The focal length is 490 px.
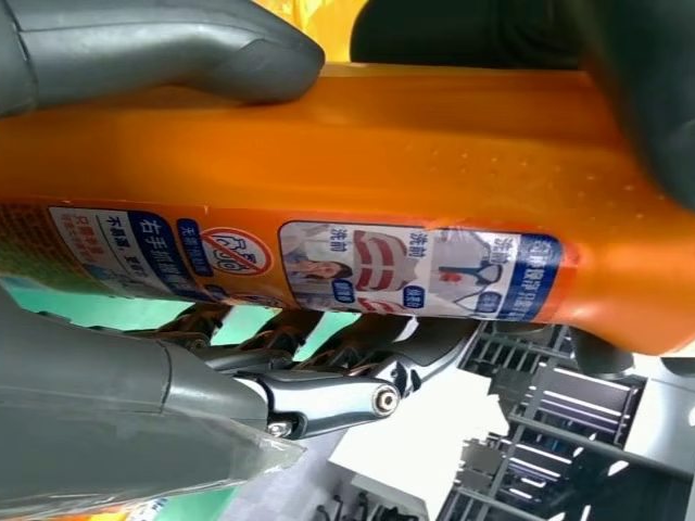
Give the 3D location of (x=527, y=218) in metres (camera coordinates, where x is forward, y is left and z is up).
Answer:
(0.107, -0.039, 0.009)

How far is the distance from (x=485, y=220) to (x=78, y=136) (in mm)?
97

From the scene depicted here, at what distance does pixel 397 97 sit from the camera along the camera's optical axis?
0.361 feet

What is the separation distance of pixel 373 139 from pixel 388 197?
0.013m

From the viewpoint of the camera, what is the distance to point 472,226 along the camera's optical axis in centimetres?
10.8

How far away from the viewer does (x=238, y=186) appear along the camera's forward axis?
0.367 feet

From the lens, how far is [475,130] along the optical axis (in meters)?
0.105

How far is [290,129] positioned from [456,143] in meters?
0.037

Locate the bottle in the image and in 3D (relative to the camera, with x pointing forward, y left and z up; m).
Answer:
(404, 141), at (0.107, -0.013, 0.026)

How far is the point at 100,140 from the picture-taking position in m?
0.114

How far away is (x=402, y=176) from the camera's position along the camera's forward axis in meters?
0.108

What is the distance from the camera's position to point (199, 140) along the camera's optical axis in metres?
0.112

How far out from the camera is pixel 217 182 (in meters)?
0.112

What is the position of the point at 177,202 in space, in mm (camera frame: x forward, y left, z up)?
(115, 40, 14)
